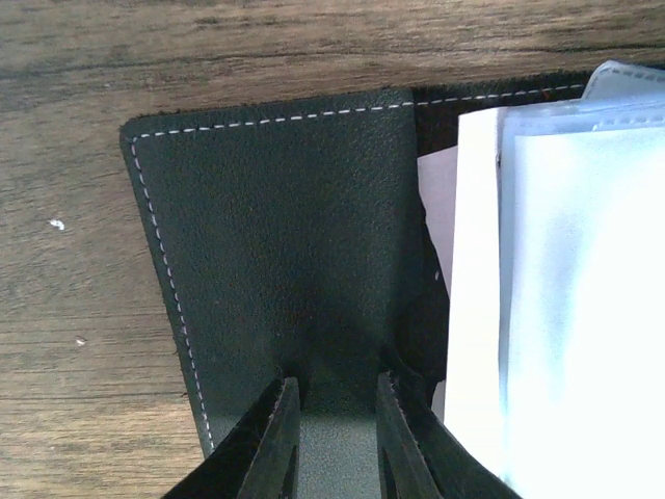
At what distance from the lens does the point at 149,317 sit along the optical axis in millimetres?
97

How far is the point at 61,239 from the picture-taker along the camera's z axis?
0.294 feet

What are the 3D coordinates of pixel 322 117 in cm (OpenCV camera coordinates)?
(-0.3, -2.7, 8.0)

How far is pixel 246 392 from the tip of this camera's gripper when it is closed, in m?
0.024

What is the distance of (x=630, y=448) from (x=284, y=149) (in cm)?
9.7

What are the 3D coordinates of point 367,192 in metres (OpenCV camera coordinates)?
(0.006, -0.013, 0.085)

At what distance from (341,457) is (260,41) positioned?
0.103 metres

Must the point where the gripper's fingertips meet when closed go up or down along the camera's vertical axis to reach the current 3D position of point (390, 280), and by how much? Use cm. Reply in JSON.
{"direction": "up", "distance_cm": 2.9}

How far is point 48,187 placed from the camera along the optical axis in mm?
86

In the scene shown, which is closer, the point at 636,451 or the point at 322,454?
the point at 636,451

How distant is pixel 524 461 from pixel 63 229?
4.60 inches

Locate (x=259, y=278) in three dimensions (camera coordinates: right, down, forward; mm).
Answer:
(-17, 6, 92)

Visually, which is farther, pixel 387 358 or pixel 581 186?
pixel 387 358

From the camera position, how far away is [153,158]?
8.1 centimetres

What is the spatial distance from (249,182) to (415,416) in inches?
2.18

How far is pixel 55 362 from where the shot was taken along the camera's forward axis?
100 mm

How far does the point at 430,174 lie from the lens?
8.4 centimetres

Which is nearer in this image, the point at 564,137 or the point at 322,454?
the point at 564,137

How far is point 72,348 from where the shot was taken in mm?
99

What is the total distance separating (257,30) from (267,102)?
0.013 meters

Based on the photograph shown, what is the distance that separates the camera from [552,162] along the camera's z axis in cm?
7.3

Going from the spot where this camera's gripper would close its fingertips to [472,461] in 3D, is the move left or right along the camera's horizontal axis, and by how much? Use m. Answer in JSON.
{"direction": "right", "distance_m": 0.019}

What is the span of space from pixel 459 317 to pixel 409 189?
0.030 metres

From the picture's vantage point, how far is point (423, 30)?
0.259 ft

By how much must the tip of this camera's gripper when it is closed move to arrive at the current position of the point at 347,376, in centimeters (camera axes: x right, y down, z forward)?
(0.2, -0.4, 0.5)
